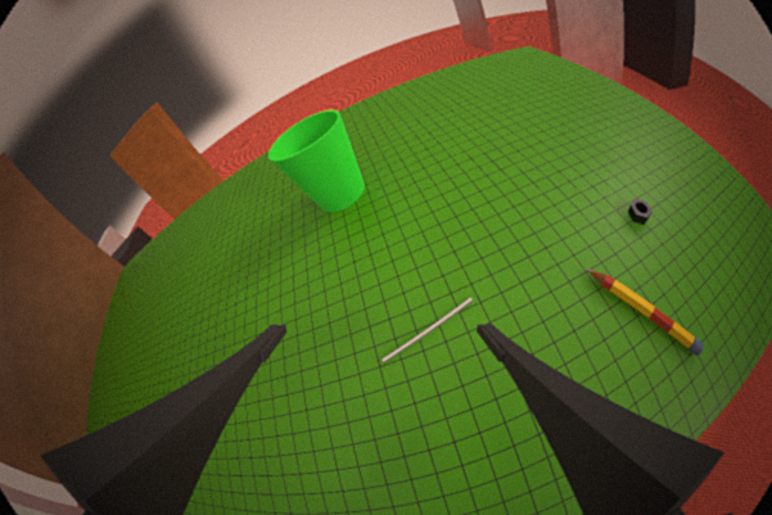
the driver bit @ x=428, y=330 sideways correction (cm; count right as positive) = 3.2
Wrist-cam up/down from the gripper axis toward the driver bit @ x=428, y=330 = down
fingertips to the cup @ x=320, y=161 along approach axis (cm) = 12.7
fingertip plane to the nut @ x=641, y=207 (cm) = 4.4
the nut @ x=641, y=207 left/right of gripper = right
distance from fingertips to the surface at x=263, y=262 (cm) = 21.8
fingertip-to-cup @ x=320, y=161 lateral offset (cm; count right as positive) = -5.5
